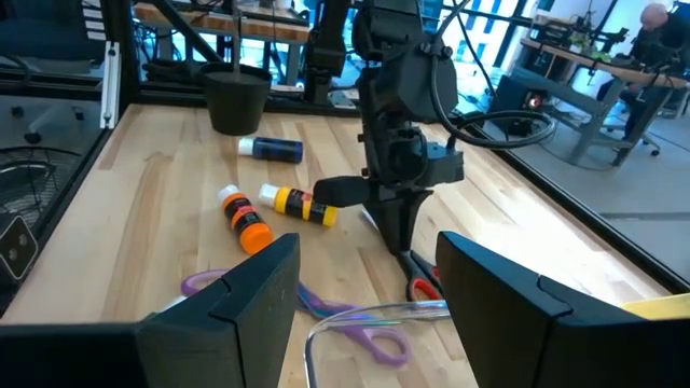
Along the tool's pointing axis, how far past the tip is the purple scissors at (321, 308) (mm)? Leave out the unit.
180

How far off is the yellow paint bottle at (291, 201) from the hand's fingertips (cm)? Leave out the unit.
33.2

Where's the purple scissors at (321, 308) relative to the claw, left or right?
left

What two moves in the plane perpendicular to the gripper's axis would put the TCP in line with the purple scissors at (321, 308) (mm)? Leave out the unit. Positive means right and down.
[-33, 167]

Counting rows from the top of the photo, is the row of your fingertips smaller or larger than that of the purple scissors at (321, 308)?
smaller

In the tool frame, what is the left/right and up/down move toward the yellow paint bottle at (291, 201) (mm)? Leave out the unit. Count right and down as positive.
[-76, 107]

